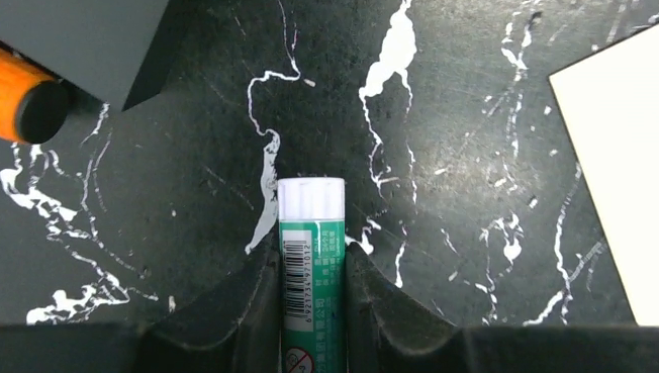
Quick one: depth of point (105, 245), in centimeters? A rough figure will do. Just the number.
17
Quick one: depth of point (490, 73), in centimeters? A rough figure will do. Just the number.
14
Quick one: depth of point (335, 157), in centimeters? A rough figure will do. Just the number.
15
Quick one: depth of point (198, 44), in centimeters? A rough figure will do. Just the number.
14
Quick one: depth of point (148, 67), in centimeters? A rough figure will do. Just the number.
13
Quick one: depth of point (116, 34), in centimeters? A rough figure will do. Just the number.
12
